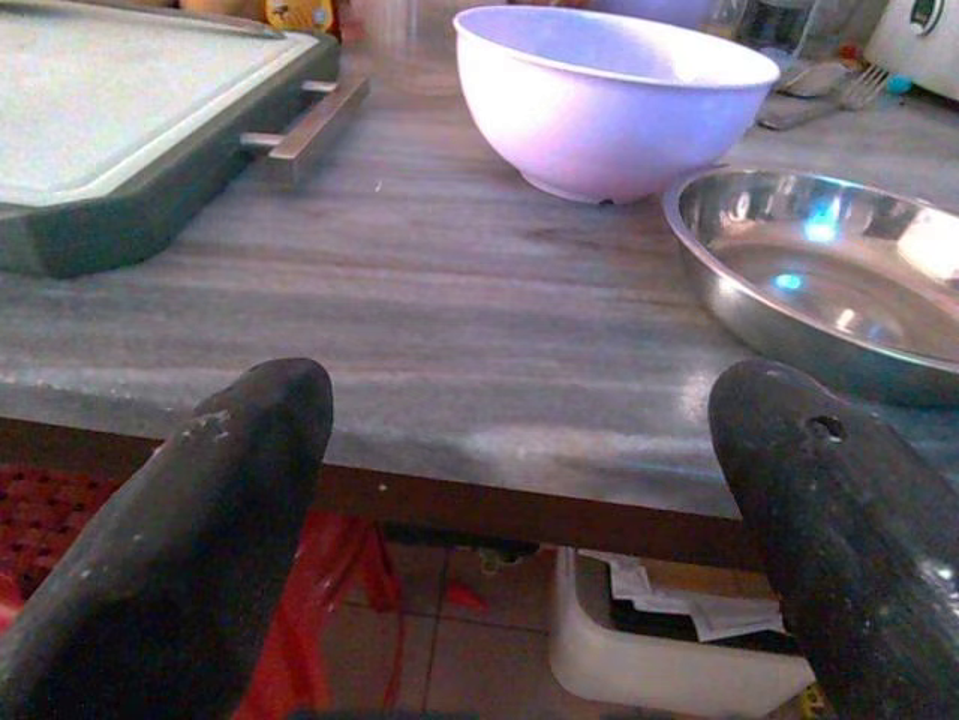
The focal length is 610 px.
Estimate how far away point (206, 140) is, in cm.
23.2
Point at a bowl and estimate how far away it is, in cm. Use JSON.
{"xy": [604, 105], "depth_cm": 22.0}
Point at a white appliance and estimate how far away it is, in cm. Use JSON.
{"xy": [914, 44], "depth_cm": 52.8}
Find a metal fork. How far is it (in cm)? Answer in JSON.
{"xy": [857, 93], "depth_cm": 49.5}
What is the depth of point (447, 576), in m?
0.891
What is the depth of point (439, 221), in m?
0.250
